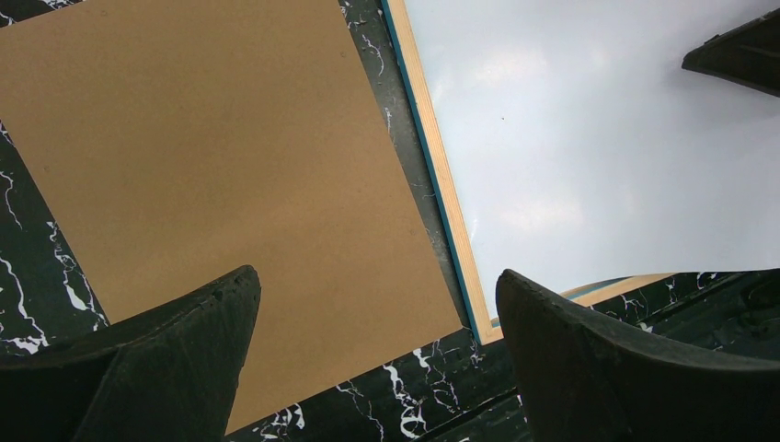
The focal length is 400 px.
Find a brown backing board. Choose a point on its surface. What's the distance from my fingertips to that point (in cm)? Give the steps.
Where the fingertips would meet: pixel (376, 272), depth ≈ 14.9 cm
Brown backing board: pixel (190, 117), depth ≈ 35.2 cm
Ahead = object depth - fingertip depth = 35.2 - 14.9 = 20.3 cm
Right of the fingertips ≈ -16.9 cm
Down from the fingertips ≈ -11.3 cm
Total distance = √(ahead² + right² + down²) = √(20.3² + (-16.9)² + (-11.3)²) = 28.7 cm
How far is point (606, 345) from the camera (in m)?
0.076
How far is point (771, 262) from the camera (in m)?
0.469
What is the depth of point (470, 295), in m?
0.398
